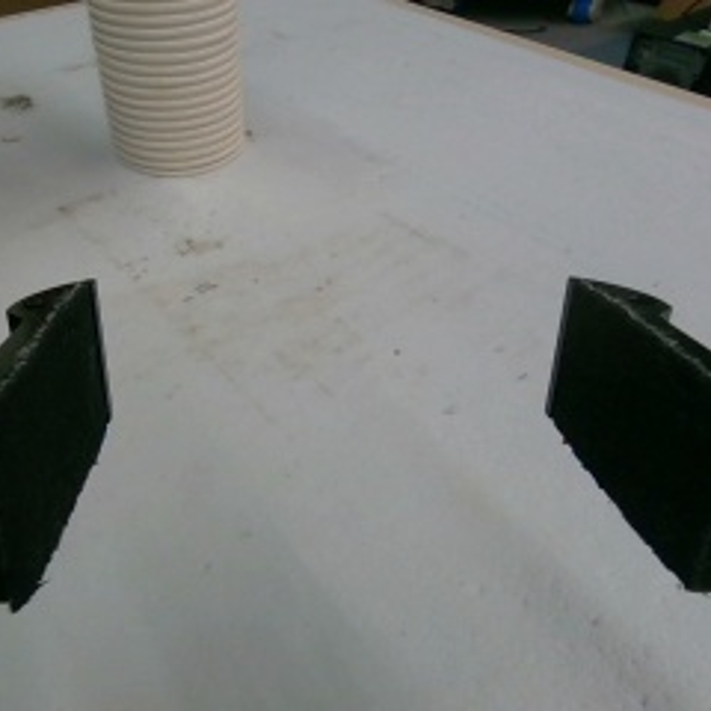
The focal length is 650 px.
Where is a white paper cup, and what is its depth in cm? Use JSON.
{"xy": [167, 39], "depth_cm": 29.1}
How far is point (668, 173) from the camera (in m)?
0.332
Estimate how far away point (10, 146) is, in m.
0.364
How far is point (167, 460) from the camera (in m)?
0.202
